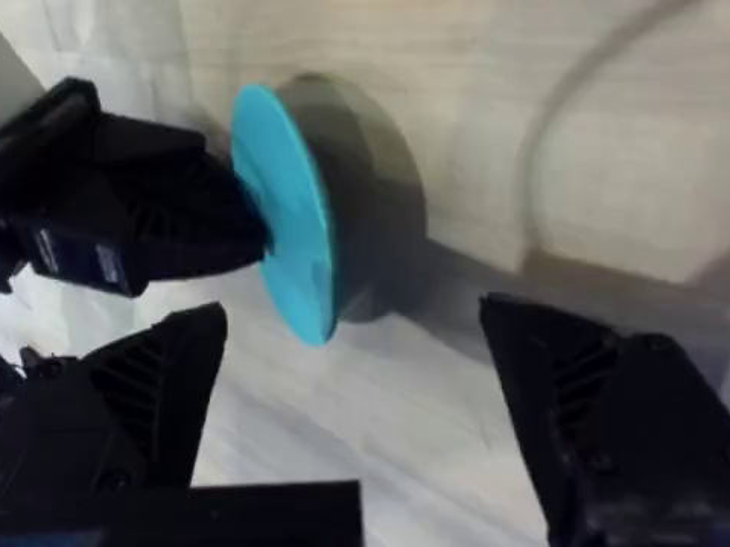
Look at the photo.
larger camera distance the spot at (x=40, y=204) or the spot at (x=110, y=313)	The spot at (x=110, y=313)
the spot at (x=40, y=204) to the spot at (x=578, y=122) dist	21.3 cm
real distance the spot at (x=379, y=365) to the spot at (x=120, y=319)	27.5 cm
